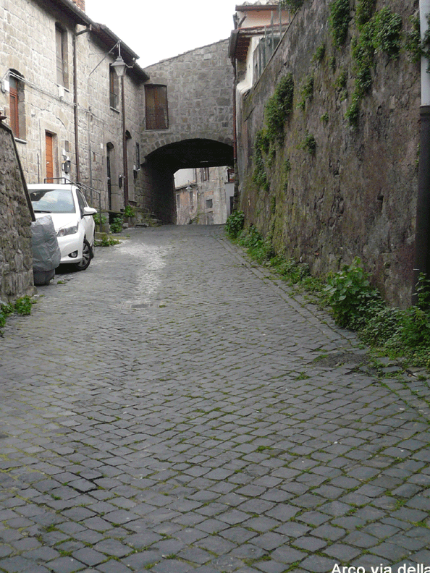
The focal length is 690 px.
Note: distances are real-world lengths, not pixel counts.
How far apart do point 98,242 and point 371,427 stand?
14.8 m

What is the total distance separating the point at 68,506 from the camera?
129 inches

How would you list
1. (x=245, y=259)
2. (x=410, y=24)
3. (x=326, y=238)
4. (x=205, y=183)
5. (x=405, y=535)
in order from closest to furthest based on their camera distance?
(x=405, y=535) < (x=410, y=24) < (x=326, y=238) < (x=245, y=259) < (x=205, y=183)

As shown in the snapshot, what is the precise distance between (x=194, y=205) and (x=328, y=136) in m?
47.1

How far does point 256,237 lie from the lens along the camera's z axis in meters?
14.5

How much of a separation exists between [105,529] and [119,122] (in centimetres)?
2436

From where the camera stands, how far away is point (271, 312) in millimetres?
7752

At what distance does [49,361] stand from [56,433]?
6.11 ft

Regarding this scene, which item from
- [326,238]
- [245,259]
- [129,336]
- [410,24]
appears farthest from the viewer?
[245,259]

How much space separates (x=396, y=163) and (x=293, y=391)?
2.35 m

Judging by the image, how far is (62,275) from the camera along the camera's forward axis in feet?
39.6

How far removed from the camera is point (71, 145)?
20.4 metres

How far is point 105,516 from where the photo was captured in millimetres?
3183

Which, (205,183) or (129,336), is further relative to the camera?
(205,183)

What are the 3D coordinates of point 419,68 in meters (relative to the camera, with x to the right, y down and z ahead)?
(1.62, -1.73, 5.39)

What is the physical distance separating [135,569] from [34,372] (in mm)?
3179

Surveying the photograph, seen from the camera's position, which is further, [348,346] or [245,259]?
[245,259]

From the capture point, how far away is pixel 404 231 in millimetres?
5849

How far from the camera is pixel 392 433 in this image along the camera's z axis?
12.9ft

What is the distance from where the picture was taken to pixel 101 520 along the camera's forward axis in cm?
314

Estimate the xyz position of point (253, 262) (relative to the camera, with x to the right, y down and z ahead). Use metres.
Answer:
(0.70, -0.45, 12.48)

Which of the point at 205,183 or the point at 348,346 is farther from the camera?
the point at 205,183

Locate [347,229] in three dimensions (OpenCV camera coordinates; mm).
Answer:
(1456, -627, 7541)
